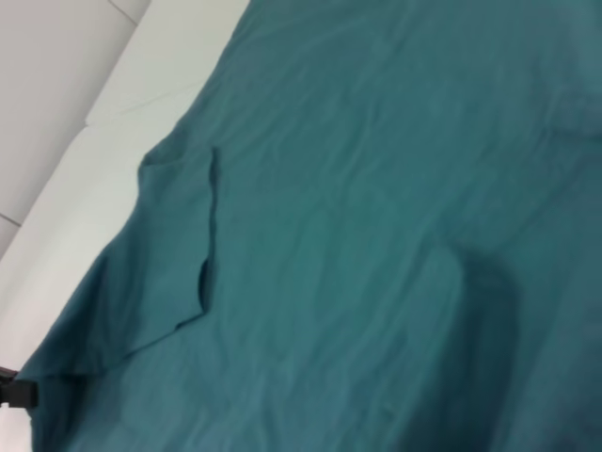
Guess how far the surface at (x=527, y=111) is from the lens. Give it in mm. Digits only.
306
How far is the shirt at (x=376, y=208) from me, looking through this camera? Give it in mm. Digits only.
350
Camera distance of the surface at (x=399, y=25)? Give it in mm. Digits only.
435
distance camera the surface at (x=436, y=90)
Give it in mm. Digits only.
366
